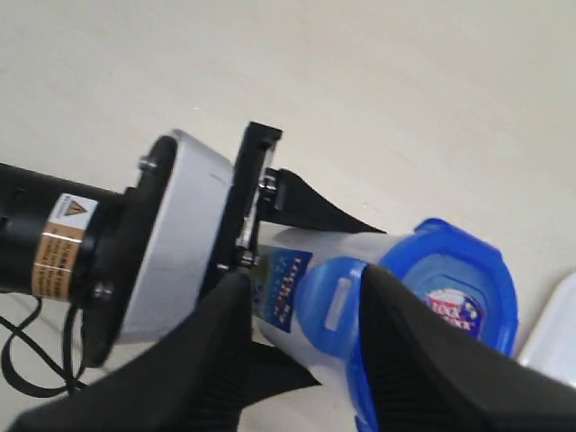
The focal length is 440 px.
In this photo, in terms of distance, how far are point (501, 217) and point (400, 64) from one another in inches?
5.98

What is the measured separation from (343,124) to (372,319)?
0.947ft

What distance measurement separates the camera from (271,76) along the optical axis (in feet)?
1.287

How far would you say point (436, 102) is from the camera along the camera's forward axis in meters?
0.370

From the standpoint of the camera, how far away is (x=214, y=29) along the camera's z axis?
0.411 m

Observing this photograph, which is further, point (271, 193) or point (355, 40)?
point (355, 40)

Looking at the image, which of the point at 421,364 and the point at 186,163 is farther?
the point at 186,163

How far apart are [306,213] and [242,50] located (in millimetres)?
264

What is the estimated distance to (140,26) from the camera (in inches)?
16.56

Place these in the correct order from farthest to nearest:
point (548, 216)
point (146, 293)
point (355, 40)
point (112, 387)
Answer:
point (355, 40) → point (548, 216) → point (146, 293) → point (112, 387)

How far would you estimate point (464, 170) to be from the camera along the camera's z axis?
1.156 feet

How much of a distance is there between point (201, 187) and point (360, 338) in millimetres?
75

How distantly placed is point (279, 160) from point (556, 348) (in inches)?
9.62

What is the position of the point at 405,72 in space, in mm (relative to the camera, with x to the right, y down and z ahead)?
(101, -108, 380)

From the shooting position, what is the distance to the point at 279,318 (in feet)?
0.554

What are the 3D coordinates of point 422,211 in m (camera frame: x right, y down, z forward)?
(0.106, 0.010, 0.347)

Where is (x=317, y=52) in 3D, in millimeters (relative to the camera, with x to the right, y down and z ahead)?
(27, -130, 395)

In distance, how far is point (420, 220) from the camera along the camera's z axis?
0.346m

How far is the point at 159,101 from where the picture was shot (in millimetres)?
397

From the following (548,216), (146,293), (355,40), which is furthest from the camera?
(355,40)

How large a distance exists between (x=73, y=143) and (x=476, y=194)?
342 millimetres

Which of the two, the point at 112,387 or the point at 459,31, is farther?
the point at 459,31

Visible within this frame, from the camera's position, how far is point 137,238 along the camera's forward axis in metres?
0.148
